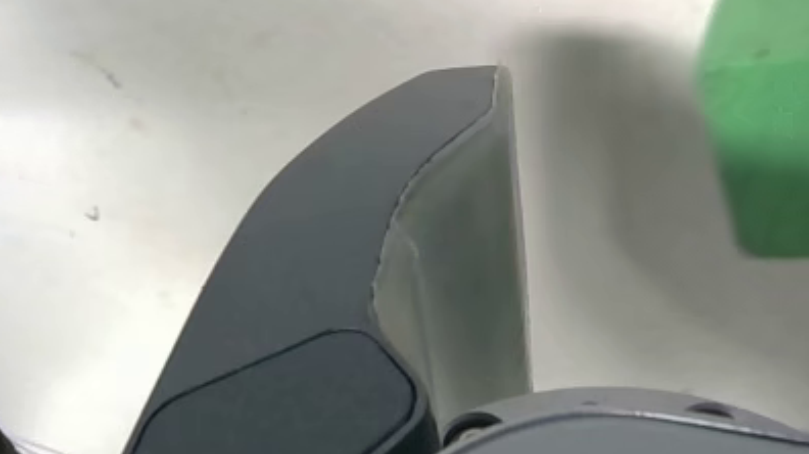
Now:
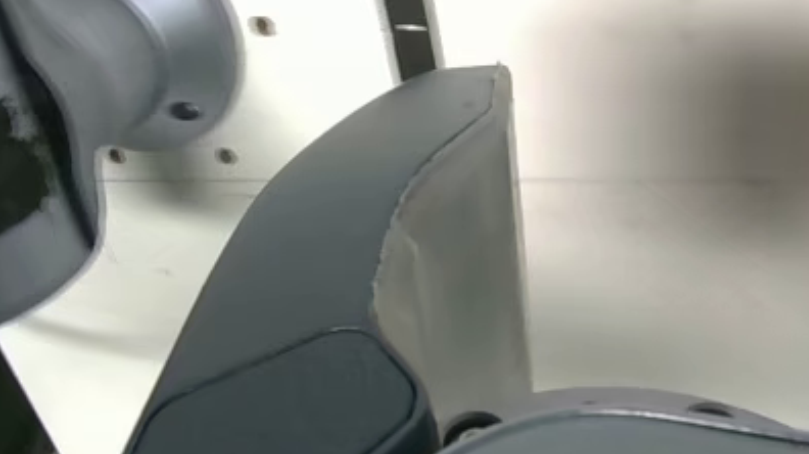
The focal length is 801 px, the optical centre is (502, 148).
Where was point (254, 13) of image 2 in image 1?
out of view
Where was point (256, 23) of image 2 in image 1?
out of view
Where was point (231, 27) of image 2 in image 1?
out of view
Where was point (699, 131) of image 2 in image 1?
out of view
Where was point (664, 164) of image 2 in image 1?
out of view
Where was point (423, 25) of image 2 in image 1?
out of view
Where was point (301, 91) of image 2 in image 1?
out of view
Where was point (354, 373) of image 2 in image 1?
on the gripper
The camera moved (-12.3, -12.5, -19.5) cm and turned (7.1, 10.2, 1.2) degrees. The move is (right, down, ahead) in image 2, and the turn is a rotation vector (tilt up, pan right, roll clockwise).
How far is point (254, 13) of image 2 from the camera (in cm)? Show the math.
Same point in image 1: out of view, so can't triangulate
Depth ≈ 32.1 cm
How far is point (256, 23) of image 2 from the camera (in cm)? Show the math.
Same point in image 1: out of view, so can't triangulate
Depth ≈ 32.2 cm
